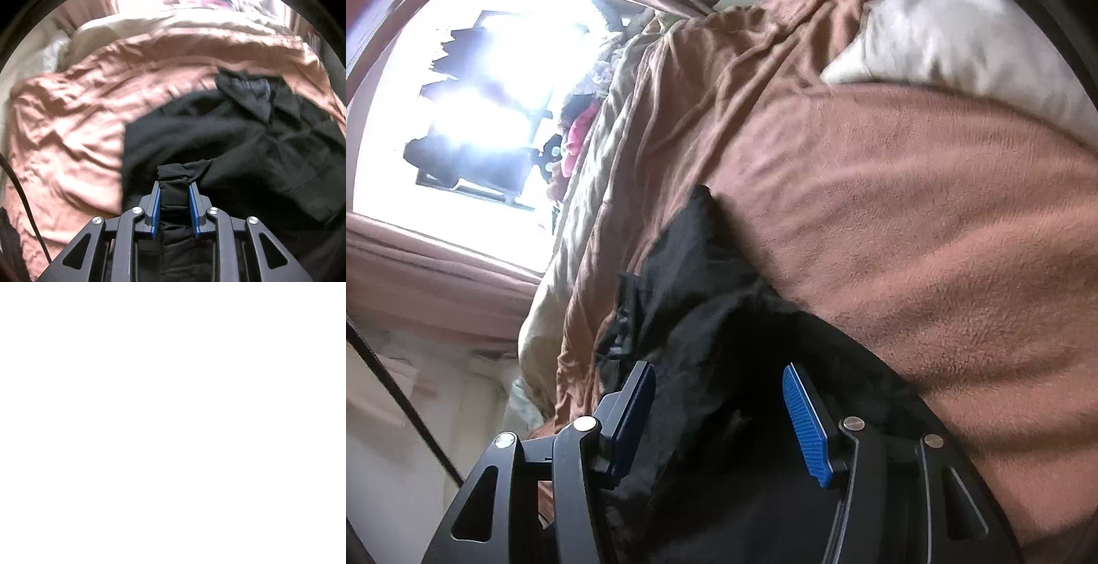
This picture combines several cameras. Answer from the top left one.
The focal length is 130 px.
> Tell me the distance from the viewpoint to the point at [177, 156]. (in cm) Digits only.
15.2
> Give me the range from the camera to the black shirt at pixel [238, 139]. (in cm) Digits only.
14.9
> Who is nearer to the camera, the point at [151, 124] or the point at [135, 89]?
point at [151, 124]
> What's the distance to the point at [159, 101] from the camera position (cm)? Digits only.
24.2
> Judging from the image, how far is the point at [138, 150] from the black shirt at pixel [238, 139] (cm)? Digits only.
12.4
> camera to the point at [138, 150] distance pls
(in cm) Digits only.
16.4
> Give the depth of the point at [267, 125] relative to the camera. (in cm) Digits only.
15.9
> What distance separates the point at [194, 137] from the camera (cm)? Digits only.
15.8
